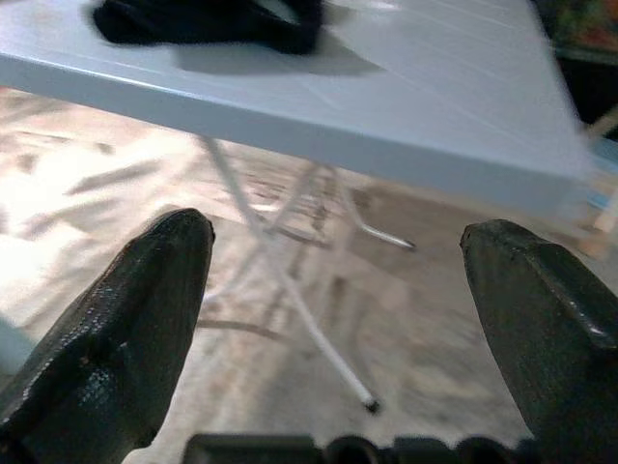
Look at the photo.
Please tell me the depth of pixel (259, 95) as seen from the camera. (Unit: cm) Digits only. 37.3
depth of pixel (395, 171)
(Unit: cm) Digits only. 33.8
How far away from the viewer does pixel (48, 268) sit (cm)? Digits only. 116.4
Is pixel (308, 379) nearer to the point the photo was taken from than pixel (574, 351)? No.
